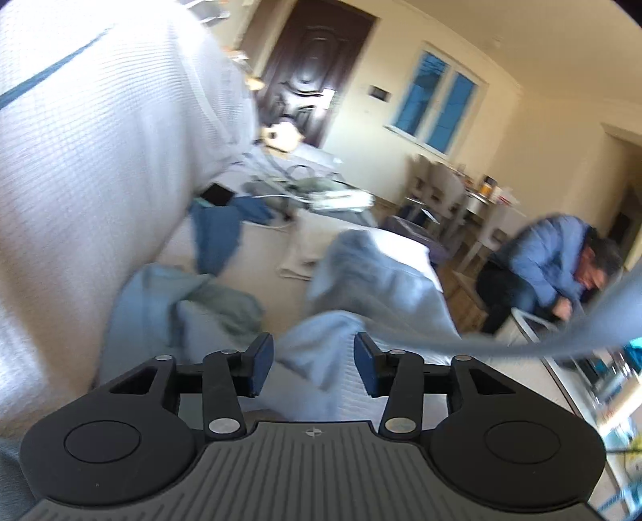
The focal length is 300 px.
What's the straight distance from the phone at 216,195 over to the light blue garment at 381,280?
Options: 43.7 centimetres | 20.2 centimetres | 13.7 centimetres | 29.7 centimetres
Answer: 43.7 centimetres
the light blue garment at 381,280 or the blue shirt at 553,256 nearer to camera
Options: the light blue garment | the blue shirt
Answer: the light blue garment
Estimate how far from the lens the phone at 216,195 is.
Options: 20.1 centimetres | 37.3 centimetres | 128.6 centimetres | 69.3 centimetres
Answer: 69.3 centimetres
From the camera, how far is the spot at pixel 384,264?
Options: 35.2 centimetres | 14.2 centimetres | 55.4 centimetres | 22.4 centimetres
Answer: 55.4 centimetres
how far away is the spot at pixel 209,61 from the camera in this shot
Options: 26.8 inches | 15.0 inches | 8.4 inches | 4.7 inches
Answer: 26.8 inches
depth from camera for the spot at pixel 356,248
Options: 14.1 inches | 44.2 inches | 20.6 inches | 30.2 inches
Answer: 20.6 inches
